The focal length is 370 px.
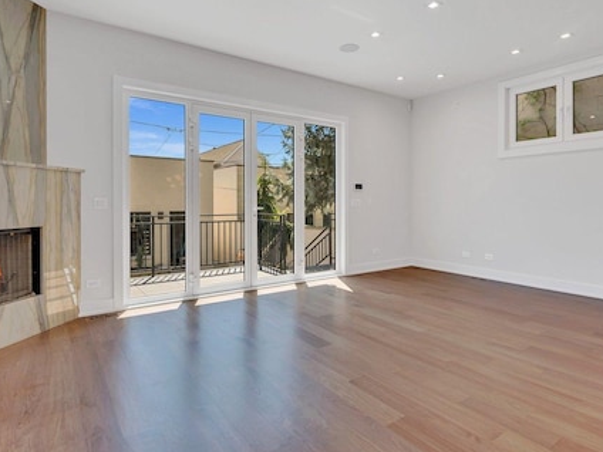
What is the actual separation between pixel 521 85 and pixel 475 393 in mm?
4709

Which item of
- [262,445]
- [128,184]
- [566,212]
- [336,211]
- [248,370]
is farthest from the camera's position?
[336,211]

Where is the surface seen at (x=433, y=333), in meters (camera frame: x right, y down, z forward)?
(1.20, 0.96, 3.43)

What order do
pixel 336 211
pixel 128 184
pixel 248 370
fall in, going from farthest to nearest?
pixel 336 211 → pixel 128 184 → pixel 248 370

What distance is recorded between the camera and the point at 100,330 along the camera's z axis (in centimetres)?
349

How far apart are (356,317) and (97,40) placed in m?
4.02

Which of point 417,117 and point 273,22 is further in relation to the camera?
point 417,117

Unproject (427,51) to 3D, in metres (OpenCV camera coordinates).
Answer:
(1.61, -2.24, 4.49)

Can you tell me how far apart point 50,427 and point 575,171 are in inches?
232

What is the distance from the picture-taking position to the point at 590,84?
14.9 ft

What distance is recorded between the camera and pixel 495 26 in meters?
3.79

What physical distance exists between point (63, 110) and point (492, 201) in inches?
228

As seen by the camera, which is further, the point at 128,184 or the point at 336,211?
the point at 336,211

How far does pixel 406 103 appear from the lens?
6.67 m

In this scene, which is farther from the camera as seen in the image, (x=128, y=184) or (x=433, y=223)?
(x=433, y=223)

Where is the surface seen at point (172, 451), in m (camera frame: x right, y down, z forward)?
(-0.62, 1.07, 1.85)

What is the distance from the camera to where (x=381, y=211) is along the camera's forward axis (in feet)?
21.1

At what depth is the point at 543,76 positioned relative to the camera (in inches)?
193

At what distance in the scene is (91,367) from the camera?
2.74m

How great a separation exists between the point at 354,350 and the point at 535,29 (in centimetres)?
391

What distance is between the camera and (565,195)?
4.84m

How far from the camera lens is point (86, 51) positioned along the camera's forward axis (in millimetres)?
3724

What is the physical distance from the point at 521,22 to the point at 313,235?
376 centimetres
